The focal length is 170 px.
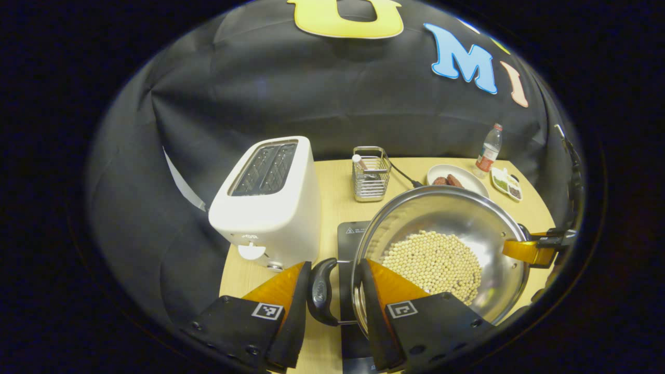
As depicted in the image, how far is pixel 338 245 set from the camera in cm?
25.6

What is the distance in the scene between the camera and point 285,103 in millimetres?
375

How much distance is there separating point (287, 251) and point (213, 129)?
0.476 m

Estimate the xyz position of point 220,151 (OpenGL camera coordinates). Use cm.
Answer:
(-37.3, 13.8, -44.7)

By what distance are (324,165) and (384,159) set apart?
195 mm

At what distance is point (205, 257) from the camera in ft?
1.305

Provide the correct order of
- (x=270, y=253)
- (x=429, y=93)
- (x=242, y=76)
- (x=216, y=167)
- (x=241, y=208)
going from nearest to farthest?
(x=241, y=208), (x=270, y=253), (x=242, y=76), (x=429, y=93), (x=216, y=167)

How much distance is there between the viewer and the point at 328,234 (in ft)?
1.084

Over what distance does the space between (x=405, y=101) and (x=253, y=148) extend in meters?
0.427

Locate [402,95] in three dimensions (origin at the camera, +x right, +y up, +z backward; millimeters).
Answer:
(201, 302, -373)

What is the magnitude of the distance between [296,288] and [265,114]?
0.457 meters

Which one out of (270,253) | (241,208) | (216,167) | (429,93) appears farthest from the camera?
(216,167)

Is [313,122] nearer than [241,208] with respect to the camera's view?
No

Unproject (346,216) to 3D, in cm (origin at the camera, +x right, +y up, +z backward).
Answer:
(3.1, -7.0, -36.1)

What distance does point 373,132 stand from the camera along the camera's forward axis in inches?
18.10

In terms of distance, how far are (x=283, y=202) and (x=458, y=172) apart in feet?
1.761

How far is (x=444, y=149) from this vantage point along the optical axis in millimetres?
501

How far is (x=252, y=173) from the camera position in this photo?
0.227m

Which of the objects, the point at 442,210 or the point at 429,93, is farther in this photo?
the point at 429,93

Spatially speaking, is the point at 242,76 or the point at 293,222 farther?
the point at 242,76

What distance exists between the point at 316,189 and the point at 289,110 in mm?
263

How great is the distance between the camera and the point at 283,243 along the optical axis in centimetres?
18.1

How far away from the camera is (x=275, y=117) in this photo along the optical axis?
1.312ft
